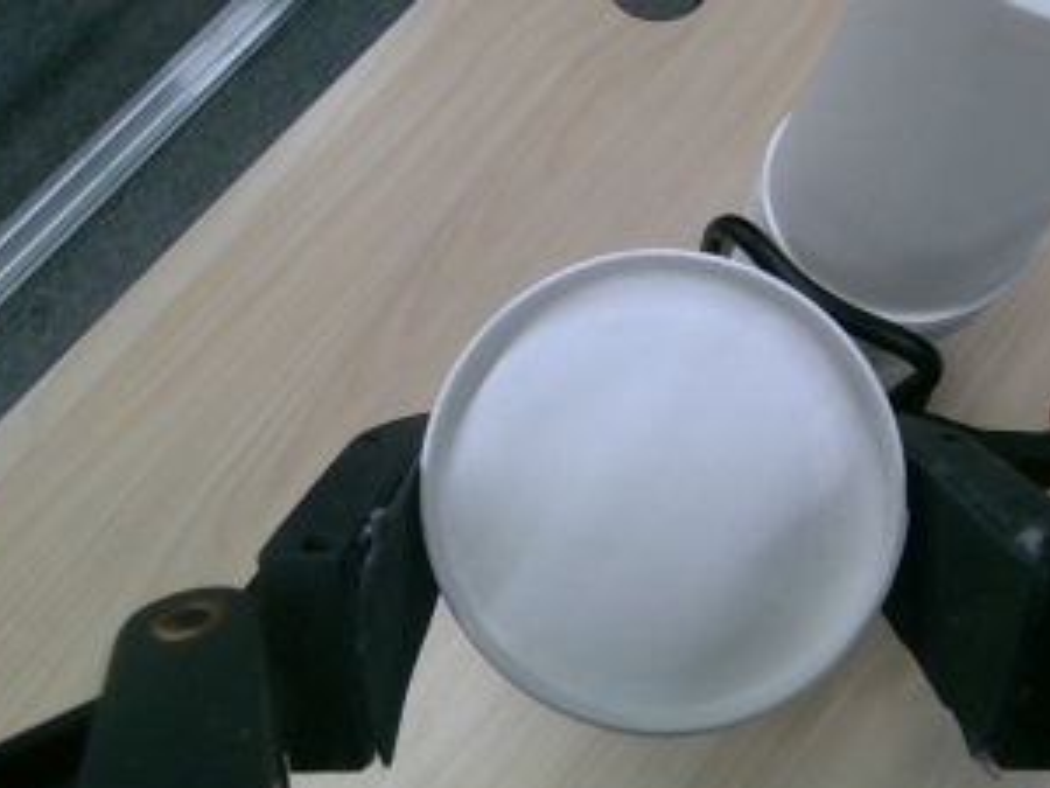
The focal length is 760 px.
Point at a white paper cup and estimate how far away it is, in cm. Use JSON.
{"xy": [666, 471], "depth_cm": 8.9}
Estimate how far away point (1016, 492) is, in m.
0.08
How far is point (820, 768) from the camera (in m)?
0.27
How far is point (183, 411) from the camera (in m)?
0.32
